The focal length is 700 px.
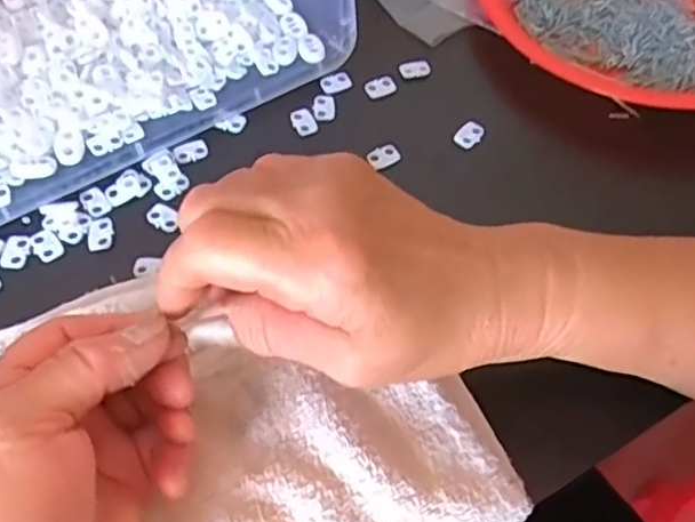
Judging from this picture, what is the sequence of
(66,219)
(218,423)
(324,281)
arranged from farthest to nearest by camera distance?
(66,219), (218,423), (324,281)

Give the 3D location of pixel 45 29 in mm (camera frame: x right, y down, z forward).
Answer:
(-175, -134, 407)

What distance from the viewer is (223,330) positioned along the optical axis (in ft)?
0.835

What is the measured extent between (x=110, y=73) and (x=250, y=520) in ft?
0.854

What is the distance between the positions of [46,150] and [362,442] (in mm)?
229

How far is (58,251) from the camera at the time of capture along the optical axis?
362 mm

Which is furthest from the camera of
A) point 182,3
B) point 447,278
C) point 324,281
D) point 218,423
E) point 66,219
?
point 182,3

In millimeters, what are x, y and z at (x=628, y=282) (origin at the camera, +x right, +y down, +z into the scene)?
(102, 8, 257)

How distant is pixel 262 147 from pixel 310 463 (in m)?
0.192

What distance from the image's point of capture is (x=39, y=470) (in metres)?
0.213

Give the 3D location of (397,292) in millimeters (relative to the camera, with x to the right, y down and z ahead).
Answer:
(16, 10, 225)

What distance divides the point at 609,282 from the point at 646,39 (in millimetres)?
262

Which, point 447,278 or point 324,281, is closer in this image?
point 324,281

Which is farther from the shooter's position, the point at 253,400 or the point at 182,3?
the point at 182,3

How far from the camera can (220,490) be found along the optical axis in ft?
0.941

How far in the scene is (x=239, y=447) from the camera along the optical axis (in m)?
0.300

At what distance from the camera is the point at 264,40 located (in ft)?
1.410

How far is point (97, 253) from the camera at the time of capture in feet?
1.187

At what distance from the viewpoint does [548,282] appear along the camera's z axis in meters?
0.249

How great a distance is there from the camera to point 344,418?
29.9 centimetres

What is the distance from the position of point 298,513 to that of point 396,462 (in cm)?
4.4

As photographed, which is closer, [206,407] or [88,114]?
[206,407]

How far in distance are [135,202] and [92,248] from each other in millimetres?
35
